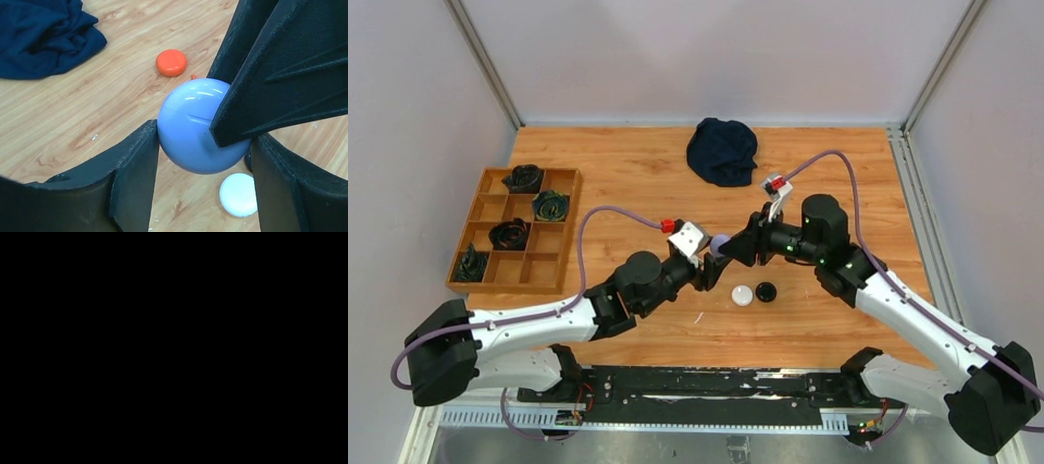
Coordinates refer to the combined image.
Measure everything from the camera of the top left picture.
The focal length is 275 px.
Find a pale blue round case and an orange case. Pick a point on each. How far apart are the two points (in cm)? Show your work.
Pale blue round case: pixel (192, 116), depth: about 12.8 cm
Orange case: pixel (170, 62), depth: about 42.8 cm
Offset across the image: about 7.8 cm
Depth offset = 42.8 - 12.8 = 30.0 cm
Distance = sqrt(offset across the image^2 + depth offset^2) = sqrt(7.8^2 + 30.0^2) = 31.0 cm
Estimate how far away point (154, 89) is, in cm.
42.0
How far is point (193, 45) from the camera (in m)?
0.481
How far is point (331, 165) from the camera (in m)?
0.361
